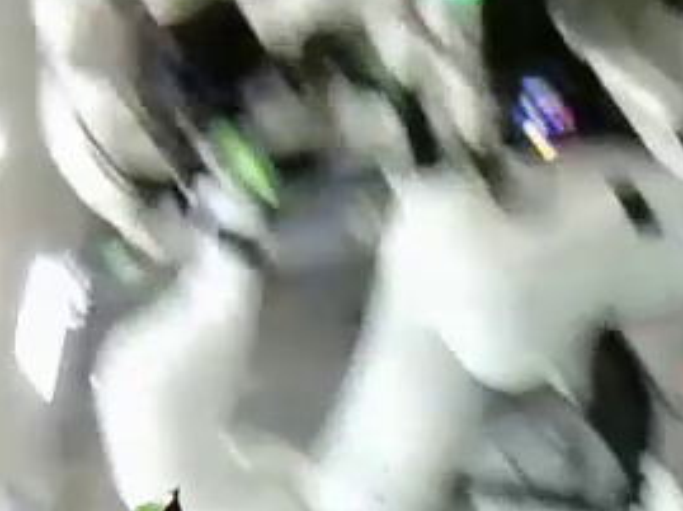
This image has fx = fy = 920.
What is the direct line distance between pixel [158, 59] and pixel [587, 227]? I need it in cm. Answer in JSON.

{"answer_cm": 41.0}

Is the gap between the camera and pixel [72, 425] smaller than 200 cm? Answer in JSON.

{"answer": false}

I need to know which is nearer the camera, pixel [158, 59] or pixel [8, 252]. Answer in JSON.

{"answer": "pixel [158, 59]"}

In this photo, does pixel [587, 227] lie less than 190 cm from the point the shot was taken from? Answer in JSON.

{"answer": true}

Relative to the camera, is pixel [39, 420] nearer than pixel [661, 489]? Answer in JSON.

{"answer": false}

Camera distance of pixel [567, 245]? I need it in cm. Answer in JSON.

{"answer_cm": 76.7}

